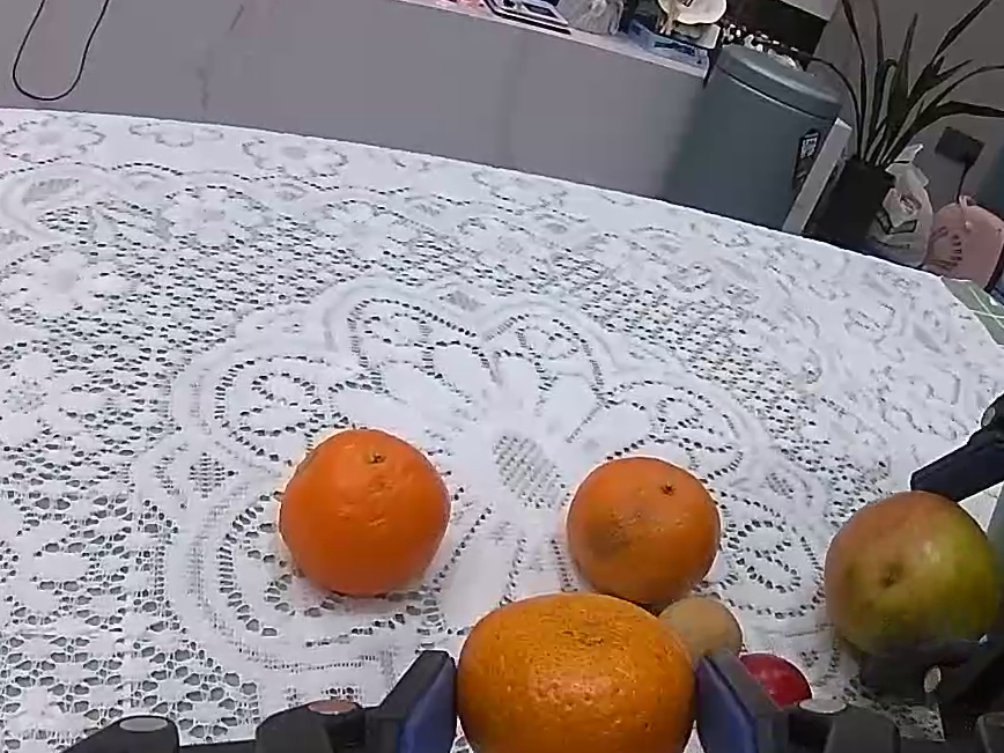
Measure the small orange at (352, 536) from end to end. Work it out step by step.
True span ≈ 4.5 cm
Edges: (326, 589), (401, 440)
Span in the image = √((401 − 326)² + (589 − 440)²) = 167 px
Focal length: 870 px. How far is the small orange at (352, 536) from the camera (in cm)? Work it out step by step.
Depth = focal length × true span ÷ span in the image = 870 × 4.5 ÷ 167 = 23.4 cm
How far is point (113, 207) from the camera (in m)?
0.346
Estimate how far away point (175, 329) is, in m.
0.298
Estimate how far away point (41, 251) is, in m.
0.303
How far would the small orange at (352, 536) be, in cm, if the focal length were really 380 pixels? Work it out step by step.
Depth = focal length × true span ÷ span in the image = 380 × 4.5 ÷ 167 = 10.2 cm
